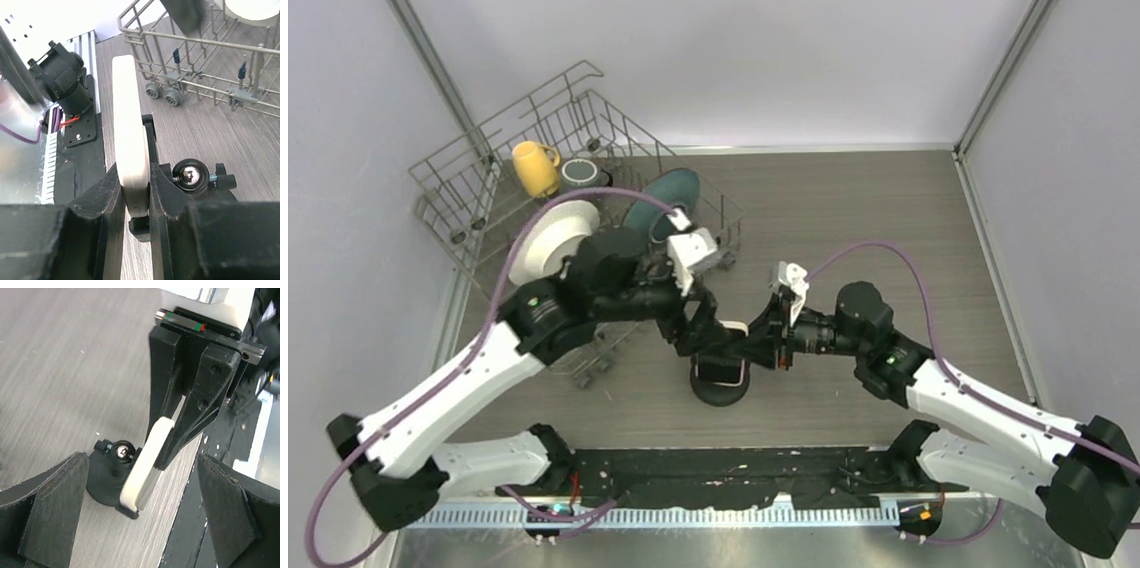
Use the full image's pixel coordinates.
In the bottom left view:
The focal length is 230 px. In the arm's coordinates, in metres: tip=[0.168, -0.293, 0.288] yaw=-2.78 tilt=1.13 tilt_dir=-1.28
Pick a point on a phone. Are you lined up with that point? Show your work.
Phone: at (146, 463)
Spot straight below the gripper: (138, 461)
Offset right in the image: about 0.005 m
Offset up in the image: about -0.002 m
Image right, in the arm's axes = (cos(yaw), sin(yaw)) = (cos(-2.78), sin(-2.78)) = (-0.935, -0.354)
Image up, in the arm's axes = (-sin(yaw), cos(yaw)) = (0.354, -0.935)
Move = offset right * image right + offset up * image up = 0.005 * (-0.935, -0.354) + (-0.002) * (0.354, -0.935) = (-0.005, 0.000) m
New position = tip + move = (0.168, -0.293) + (-0.005, 0.000) = (0.163, -0.293) m
Distance to move = sqrt((-0.005)^2 + 0.000^2) = 0.005 m
Lined up (within 0.02 m)? 0.005 < 0.02, so yes
